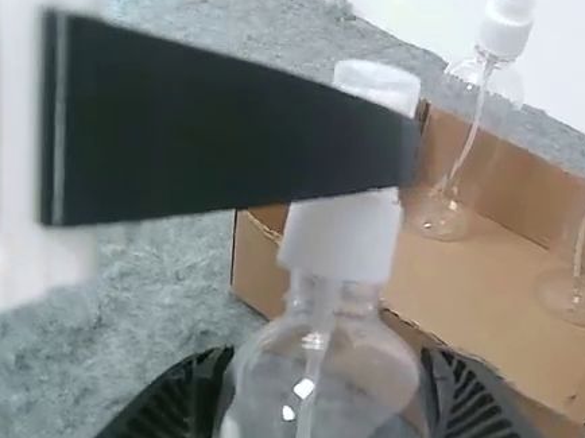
Input: The surface at [260, 293] vs the bottle located at [320, 437], which is nearer the lens?
Output: the bottle located at [320, 437]
Input: What's the depth to the surface at [384, 431]? Measure in centimetres.
Output: approximately 11.8 cm
Input: How much more distant from the viewpoint is the surface at [260, 7] than the surface at [152, 345]? Measure in centimetres.
Output: approximately 29.4 cm
Input: Is the separation between the surface at [355, 322] and the camera under 7 cm?
Output: no
Input: For this image, is the surface at [135, 271] less than 16 cm away from the camera?
Output: no
Input: If I'm looking through this camera, how far away is the surface at [500, 263]? Measure in centimetres.
Output: approximately 33.3 cm
